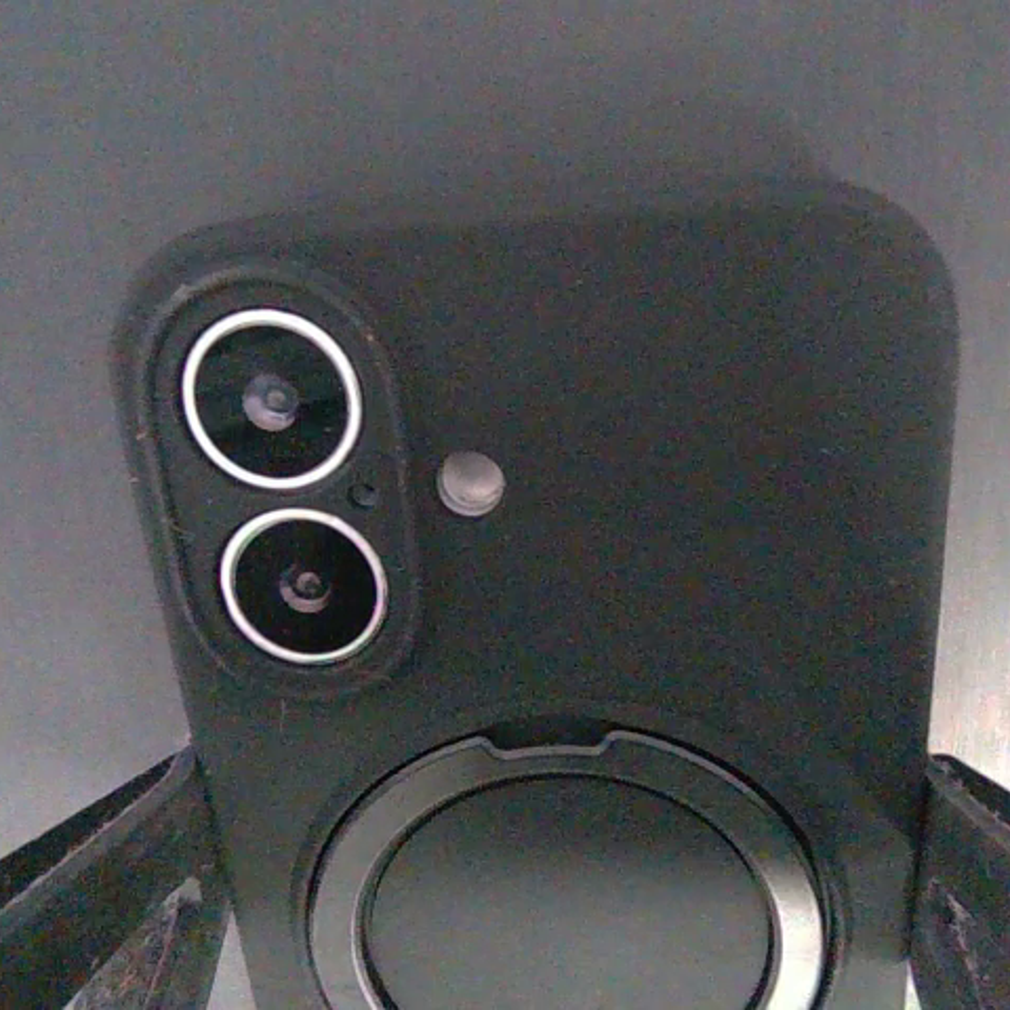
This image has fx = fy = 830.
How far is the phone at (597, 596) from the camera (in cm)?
8.3
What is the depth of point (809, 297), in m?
0.074
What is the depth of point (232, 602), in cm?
8.2
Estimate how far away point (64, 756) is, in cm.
11.0
